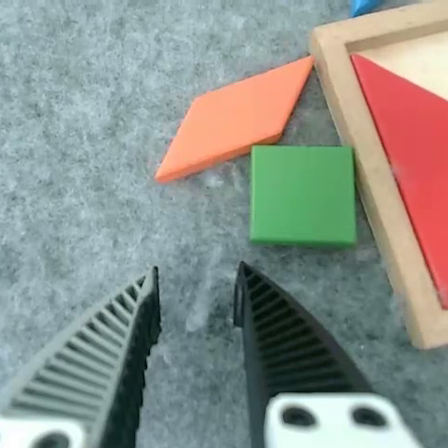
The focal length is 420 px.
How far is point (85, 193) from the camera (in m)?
0.157
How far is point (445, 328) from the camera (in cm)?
14.1
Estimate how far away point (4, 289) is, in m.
0.149
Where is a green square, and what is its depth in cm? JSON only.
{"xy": [304, 192], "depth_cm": 14.6}
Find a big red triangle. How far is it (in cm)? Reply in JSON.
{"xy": [446, 155], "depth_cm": 15.0}
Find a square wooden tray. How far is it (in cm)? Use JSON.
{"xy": [434, 325], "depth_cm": 14.1}
